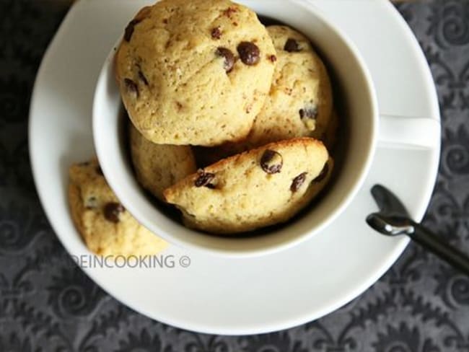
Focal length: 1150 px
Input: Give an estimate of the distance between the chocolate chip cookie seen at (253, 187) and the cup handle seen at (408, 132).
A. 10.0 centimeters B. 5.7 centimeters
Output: B. 5.7 centimeters
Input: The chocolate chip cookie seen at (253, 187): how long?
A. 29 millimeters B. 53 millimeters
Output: B. 53 millimeters
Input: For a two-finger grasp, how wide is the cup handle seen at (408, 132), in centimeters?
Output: 1.0 centimeters
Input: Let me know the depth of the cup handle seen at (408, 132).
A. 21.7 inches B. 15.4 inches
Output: B. 15.4 inches
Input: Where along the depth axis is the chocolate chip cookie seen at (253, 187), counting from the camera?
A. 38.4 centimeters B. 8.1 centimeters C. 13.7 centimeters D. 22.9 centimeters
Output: A. 38.4 centimeters
